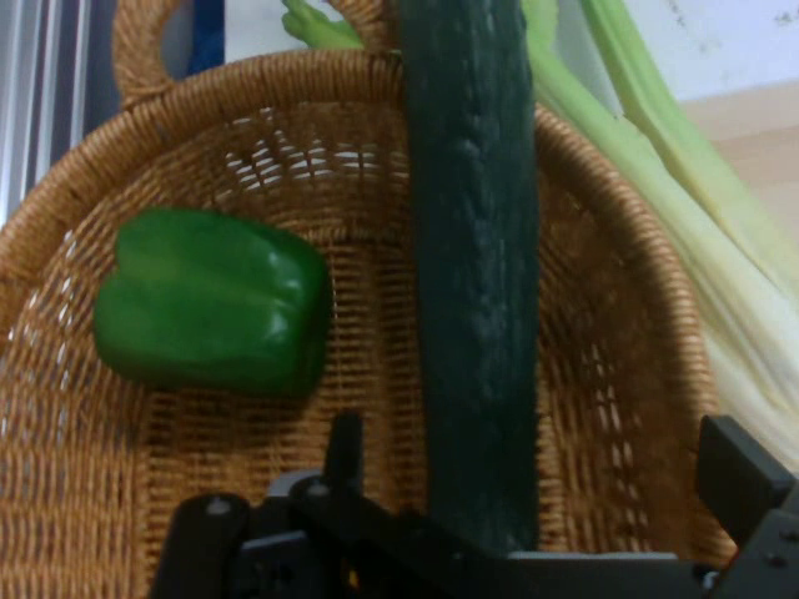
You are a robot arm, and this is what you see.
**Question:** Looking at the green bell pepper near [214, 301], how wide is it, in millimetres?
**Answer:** 84 mm

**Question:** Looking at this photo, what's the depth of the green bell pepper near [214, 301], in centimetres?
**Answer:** 26.6 cm

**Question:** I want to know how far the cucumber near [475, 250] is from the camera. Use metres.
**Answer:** 0.231 m

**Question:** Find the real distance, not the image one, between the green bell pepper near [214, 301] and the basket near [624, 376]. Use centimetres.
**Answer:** 14.6 cm

